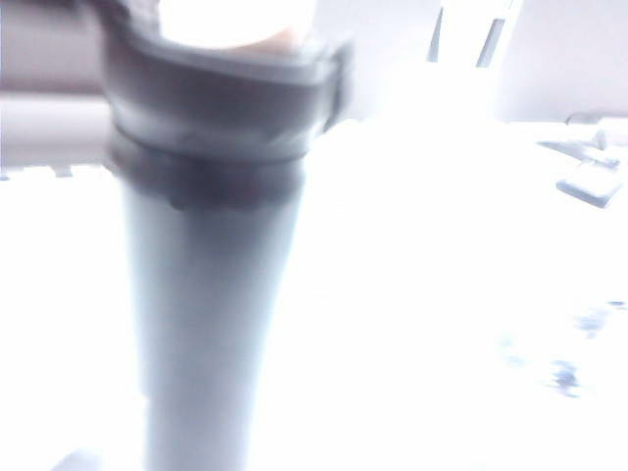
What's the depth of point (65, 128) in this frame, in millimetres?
Looks like 496 mm.
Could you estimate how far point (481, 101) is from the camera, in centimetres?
About 86.6 cm from the camera.
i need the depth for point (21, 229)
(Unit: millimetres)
It's roughly 366 mm from the lens.
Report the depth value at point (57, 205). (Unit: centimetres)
40.6 cm.
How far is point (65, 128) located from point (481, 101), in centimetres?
Best guess: 71.2 cm.
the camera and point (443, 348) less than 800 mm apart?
Yes.
